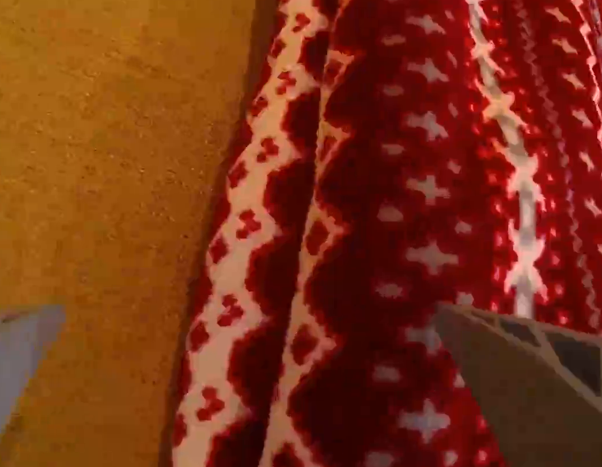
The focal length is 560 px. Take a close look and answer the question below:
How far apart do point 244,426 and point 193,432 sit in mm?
15

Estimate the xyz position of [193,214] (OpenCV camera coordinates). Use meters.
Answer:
(-0.036, -0.005, 0.190)

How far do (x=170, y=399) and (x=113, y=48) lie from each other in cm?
12.0

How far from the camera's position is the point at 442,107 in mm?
148

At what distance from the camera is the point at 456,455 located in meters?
0.129

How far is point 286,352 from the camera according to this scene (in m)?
0.138

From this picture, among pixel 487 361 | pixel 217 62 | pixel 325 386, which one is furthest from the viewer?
pixel 217 62

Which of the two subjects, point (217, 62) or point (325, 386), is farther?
point (217, 62)

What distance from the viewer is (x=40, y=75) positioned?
0.553ft

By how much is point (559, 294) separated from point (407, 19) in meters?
0.087

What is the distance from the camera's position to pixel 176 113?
196 millimetres

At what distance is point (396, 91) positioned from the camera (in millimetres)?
144

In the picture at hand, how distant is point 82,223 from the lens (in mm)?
165

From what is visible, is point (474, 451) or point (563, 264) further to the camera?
point (563, 264)

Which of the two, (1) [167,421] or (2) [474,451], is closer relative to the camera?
(2) [474,451]

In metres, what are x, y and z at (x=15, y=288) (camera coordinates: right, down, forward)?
(-0.078, 0.017, 0.149)

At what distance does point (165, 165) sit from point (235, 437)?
0.090 meters

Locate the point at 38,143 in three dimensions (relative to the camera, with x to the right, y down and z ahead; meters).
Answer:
(-0.080, -0.026, 0.163)

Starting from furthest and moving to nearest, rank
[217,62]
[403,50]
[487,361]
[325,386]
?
1. [217,62]
2. [403,50]
3. [325,386]
4. [487,361]

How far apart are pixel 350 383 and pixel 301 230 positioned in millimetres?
52

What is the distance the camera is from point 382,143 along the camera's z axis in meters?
0.139

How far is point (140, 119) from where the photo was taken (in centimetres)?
18.6

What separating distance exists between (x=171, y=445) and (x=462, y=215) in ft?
0.324
